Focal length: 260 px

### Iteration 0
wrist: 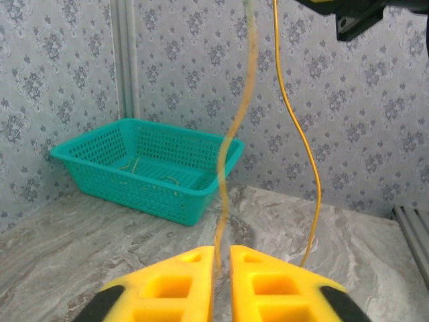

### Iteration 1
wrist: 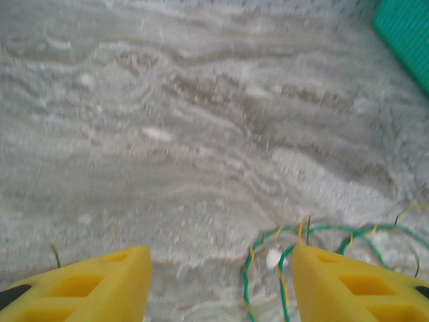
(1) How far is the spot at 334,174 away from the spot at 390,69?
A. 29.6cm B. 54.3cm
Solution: A
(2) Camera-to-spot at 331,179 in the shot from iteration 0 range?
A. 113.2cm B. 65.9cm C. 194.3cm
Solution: B
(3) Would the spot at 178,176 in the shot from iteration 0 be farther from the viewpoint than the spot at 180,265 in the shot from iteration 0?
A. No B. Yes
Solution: B
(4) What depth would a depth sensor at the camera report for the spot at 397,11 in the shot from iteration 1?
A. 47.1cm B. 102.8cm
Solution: A
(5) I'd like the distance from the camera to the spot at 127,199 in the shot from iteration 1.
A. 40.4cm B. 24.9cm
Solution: B
